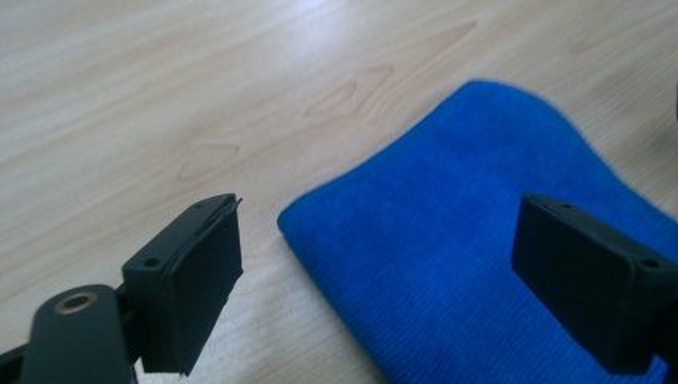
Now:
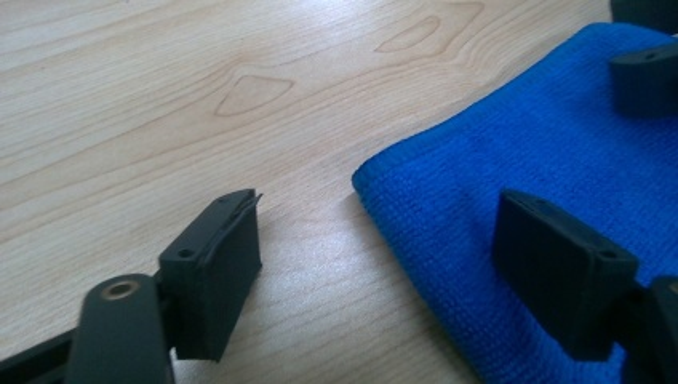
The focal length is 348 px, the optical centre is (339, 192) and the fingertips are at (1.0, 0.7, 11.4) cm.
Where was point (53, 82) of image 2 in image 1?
[53, 163]
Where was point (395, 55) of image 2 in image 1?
[319, 117]
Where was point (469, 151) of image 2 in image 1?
[370, 193]
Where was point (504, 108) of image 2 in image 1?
[400, 156]
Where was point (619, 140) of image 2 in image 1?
[490, 174]
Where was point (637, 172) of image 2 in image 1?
[503, 199]
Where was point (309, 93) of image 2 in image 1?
[251, 155]
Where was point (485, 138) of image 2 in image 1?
[384, 180]
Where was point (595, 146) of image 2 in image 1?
[470, 181]
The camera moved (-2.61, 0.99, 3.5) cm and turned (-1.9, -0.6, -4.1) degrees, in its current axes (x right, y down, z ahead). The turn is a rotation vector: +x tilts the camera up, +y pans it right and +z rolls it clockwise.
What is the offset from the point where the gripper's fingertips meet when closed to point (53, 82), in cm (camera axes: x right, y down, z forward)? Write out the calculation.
Same point in image 1: (53, 163)
Lens distortion: small
Corrected for the turn = (53, 163) rotated by (1.9, 0.6, 4.1) degrees = (61, 131)
Shift in y = 131 - 82 = 49 px
Pixels from centre = 131 - 192 = -61 px
Depth = (focal length × move down - pixels from centre × move ahead) / shift = (348 × 0.99 - (-61) × 3.5) / 49 = (344.52 - (-213.5)) / 49 = 558.02 / 49 = 11.4 cm
Right of the camera = (x - centre x) × depth / focal length = (53 - 339) × 11.4 / 348 = -9.4 cm
Down from the camera = (y - centre y) × depth / focal length = (82 - 192) × 11.4 / 348 = -3.6 cm
From the fingertips = (right, down, depth) - fingertips = (-9.4, -3.6, 11.4) - (1.0, 0.7, 11.4) = (-10.4, -4.3, 0.0) cm
Would the fingertips close on that exact spot? no
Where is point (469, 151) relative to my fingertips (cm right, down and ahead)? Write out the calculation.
Same point in image 1: (370, 193)
Lens distortion: small
Corrected for the turn = (370, 193) rotated by (1.9, 0.6, 4.1) degrees = (374, 184)
Shift in x = 374 - 469 = -95 px
Pixels from centre = 374 - 339 = 35 px
Depth = (focal length × move right - pixels from centre × move ahead) / shift = (348 × (-2.61) - 35 × 3.5) / (-95) = (-908.28 - 122.5) / (-95) = -1030.78 / (-95) = 10.9 cm
Right of the camera = (x - centre x) × depth / focal length = (469 - 339) × 10.9 / 348 = 4.1 cm
Down from the camera = (y - centre y) × depth / focal length = (151 - 192) × 10.9 / 348 = -1.3 cm
From the fingertips = (right, down, depth) - fingertips = (4.1, -1.3, 10.9) - (1.0, 0.7, 11.4) = (3.1, -2.0, -0.5) cm
Would the fingertips close on that exact spot? no
